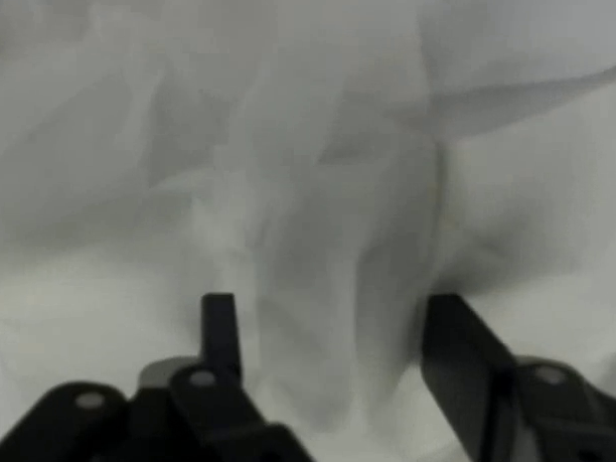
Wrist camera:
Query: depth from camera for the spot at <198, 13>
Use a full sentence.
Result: The camera sees the spot at <198, 13> at a depth of 15.5 centimeters.
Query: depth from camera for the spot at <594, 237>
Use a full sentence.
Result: The camera sees the spot at <594, 237> at a depth of 16.9 centimeters.
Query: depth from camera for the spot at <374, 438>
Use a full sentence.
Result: The camera sees the spot at <374, 438> at a depth of 18.2 centimeters.
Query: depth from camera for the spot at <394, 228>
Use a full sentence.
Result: The camera sees the spot at <394, 228> at a depth of 16.6 centimeters.
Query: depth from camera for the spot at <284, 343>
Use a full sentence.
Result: The camera sees the spot at <284, 343> at a depth of 17.2 centimeters.
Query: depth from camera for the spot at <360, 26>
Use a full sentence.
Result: The camera sees the spot at <360, 26> at a depth of 15.6 centimeters.
